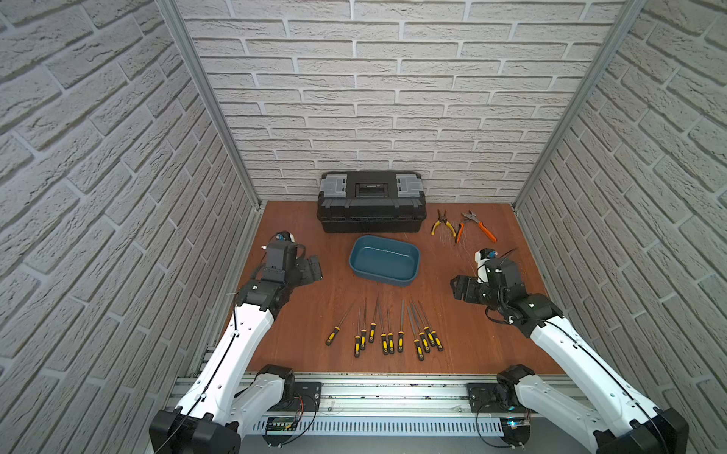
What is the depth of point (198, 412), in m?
0.387
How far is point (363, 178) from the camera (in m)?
1.075
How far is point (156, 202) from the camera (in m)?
0.686
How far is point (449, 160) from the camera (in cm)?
110.7
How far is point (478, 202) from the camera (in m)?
1.248
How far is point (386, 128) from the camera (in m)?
0.995
